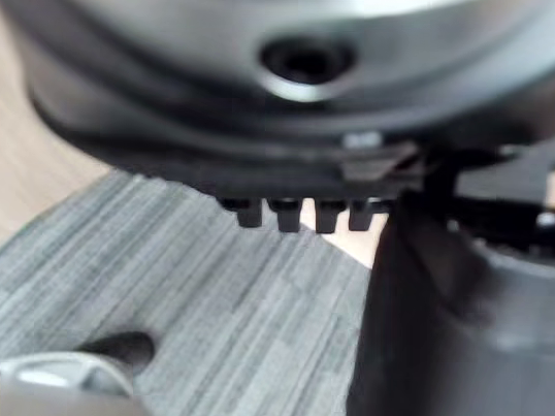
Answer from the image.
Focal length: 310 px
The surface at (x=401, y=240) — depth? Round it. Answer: 5 centimetres
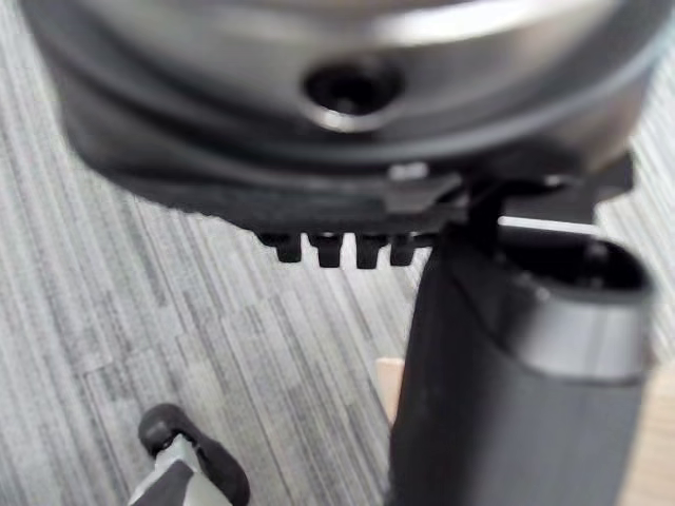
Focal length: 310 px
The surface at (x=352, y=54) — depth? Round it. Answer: 4 centimetres
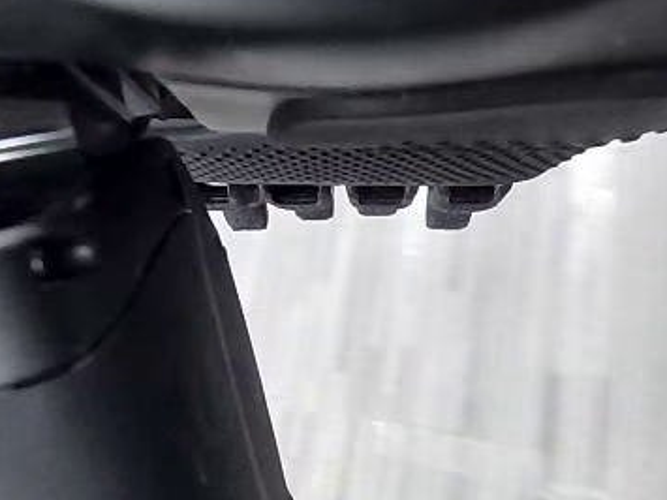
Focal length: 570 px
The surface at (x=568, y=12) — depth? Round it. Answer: 5 centimetres
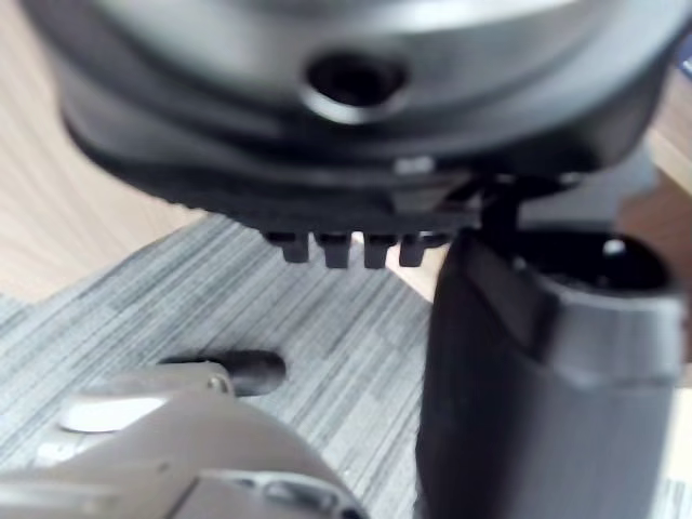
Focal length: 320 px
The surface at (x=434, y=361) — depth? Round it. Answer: 6 centimetres
